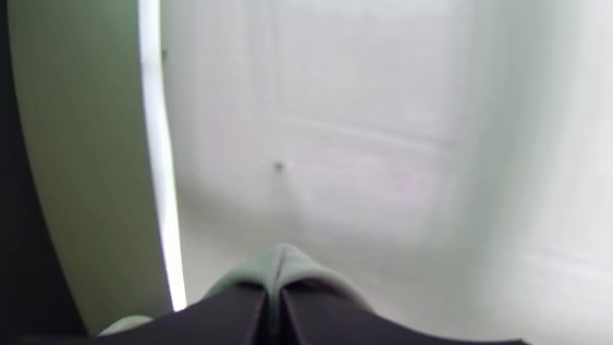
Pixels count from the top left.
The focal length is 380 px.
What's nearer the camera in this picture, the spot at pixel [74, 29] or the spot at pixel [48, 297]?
The spot at pixel [74, 29]
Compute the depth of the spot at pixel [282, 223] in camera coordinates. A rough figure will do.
561 millimeters
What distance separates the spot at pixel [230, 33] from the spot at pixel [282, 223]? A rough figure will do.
288 millimeters
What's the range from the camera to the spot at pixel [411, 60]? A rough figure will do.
403 millimeters
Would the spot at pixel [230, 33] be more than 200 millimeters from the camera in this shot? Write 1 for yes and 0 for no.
1
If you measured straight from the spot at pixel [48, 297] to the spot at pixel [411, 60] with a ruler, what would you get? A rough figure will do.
1232 millimeters
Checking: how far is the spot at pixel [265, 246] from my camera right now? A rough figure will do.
593 millimeters
